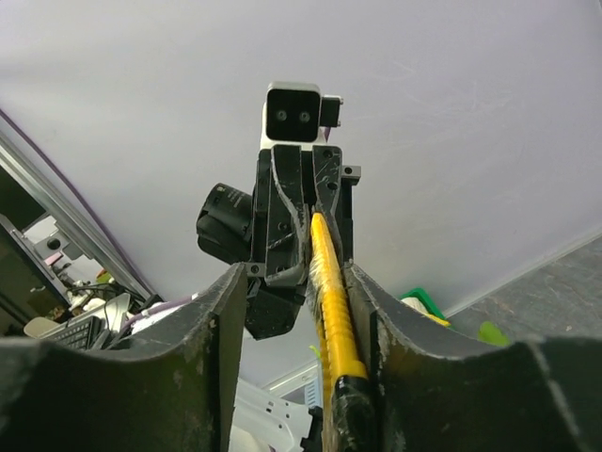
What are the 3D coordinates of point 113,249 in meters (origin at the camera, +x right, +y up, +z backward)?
(-0.392, -0.047, -0.770)

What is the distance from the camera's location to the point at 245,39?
62.0cm

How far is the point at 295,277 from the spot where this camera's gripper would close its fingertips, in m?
0.054

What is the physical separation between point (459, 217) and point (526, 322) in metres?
0.229

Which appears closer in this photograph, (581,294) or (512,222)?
(581,294)

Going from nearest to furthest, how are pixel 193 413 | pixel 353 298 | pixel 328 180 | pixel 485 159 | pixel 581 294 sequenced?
1. pixel 193 413
2. pixel 353 298
3. pixel 328 180
4. pixel 581 294
5. pixel 485 159

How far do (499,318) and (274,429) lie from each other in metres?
0.451

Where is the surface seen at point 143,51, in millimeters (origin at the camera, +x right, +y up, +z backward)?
(-268, 301, -627)

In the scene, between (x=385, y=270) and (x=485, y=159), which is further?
(x=385, y=270)

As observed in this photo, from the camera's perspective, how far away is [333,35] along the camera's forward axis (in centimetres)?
61.9

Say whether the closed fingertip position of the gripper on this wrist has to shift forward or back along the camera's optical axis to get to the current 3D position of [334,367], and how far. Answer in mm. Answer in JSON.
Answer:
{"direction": "back", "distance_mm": 44}

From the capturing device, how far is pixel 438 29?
61.7cm

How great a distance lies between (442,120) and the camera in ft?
2.215

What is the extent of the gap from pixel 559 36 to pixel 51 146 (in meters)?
0.934

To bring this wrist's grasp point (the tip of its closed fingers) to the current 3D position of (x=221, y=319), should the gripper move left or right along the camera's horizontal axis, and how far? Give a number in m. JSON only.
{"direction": "left", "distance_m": 0.019}

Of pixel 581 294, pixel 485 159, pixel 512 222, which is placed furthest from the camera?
pixel 512 222

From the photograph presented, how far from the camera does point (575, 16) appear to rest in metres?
0.610

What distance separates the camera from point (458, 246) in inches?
30.52

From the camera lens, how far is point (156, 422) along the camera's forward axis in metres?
0.061

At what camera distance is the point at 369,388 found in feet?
0.318

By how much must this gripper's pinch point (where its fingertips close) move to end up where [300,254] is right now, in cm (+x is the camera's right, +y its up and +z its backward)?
(0.3, 0.4, -3.5)

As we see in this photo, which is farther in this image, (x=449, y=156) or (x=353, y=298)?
(x=449, y=156)

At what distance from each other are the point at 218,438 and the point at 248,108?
2.075 feet

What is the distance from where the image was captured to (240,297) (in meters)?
0.130

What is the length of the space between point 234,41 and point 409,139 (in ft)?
1.173

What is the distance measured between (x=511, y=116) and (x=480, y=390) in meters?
0.760

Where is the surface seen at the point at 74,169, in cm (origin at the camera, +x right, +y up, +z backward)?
(-43.7, 11.0, -70.9)
